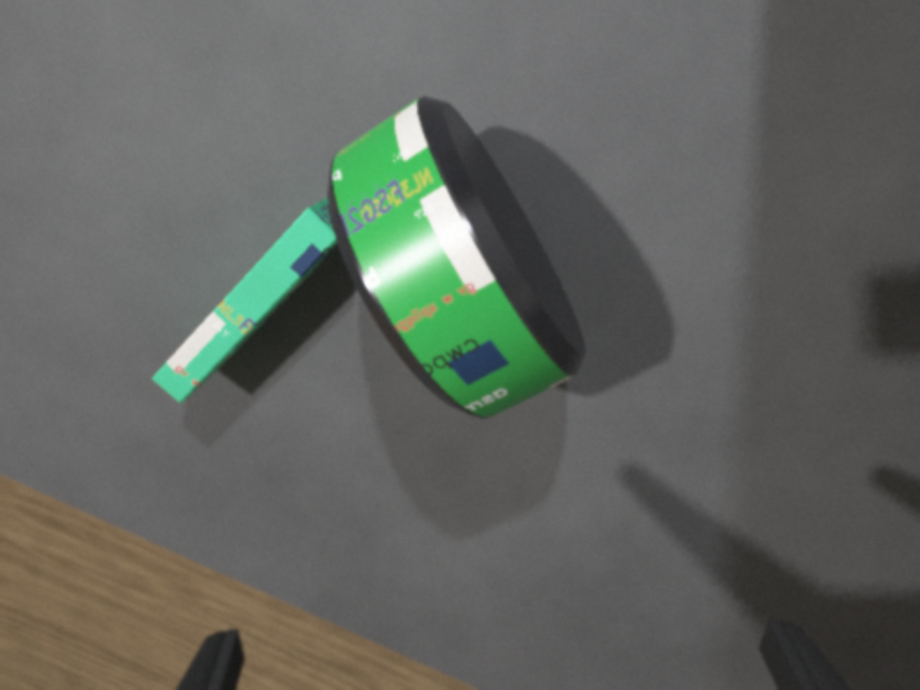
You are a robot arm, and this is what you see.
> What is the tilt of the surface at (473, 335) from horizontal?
11°.
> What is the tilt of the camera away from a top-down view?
22°.
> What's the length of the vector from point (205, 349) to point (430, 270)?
10.9 centimetres.
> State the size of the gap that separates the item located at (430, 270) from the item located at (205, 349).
1.5 centimetres.
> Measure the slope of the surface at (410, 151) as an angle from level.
50°.
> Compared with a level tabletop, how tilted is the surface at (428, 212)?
29°.
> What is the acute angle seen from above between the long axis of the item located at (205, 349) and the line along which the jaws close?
45°.
